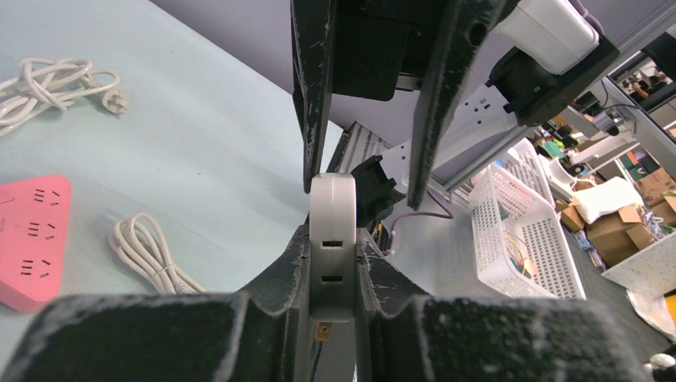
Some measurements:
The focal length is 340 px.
- the point at (180, 153) camera range (millimetres): 541
- depth to the point at (82, 99) (millimetres): 505
- which nearer the point at (614, 100) vs the point at (176, 182): point at (176, 182)
- the point at (343, 159) distance from lens (millimetres): 752
- which farther the point at (74, 173) vs the point at (592, 154): point at (592, 154)
